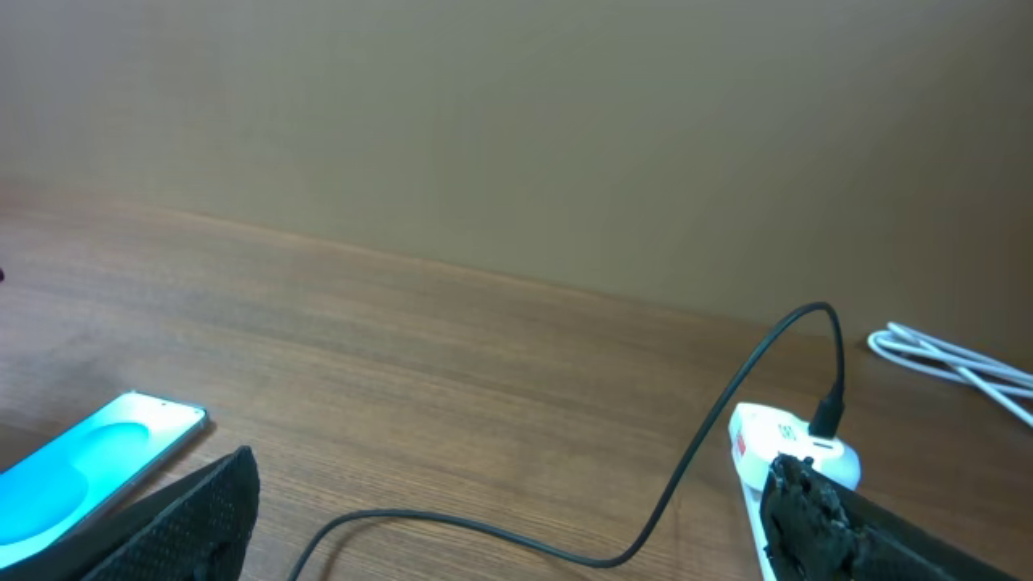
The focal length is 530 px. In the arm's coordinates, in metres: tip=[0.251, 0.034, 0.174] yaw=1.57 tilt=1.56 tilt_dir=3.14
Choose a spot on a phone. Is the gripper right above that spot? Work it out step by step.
Phone: at (81, 483)
Going straight down, the gripper lands: below the picture
Gap right in the picture ≈ -0.219 m
Gap up in the picture ≈ 0.145 m
Picture right, in the arm's axes = (cos(yaw), sin(yaw)) = (cos(1.57), sin(1.57)) = (0.001, 1.000)
Picture up, in the arm's axes = (-sin(yaw), cos(yaw)) = (-1.000, 0.001)
Move = gap right × picture right + gap up × picture up = -0.219 × (0.001, 1.000) + 0.145 × (-1.000, 0.001) = (-0.145, -0.219) m
Goal = tip + move = (0.251, 0.034) + (-0.145, -0.219) = (0.106, -0.185) m
Length of the move = √((-0.145)² + (-0.219)²) = 0.263 m
Lined up (within 0.02 m)? 0.263 ≥ 0.02, so no
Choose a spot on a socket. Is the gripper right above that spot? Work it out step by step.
Socket: at (769, 433)
Going straight down, the gripper lands: below the picture
Gap right in the picture ≈ 0.180 m
Gap up in the picture ≈ 0.187 m
Picture right, in the arm's axes = (cos(yaw), sin(yaw)) = (cos(1.57), sin(1.57)) = (0.001, 1.000)
Picture up, in the arm's axes = (-sin(yaw), cos(yaw)) = (-1.000, 0.001)
Move = gap right × picture right + gap up × picture up = 0.180 × (0.001, 1.000) + 0.187 × (-1.000, 0.001) = (-0.187, 0.180) m
Goal = tip + move = (0.251, 0.034) + (-0.187, 0.180) = (0.064, 0.214) m
Length of the move = √((-0.187)² + 0.180²) = 0.260 m
Lined up (within 0.02 m)? 0.260 ≥ 0.02, so no
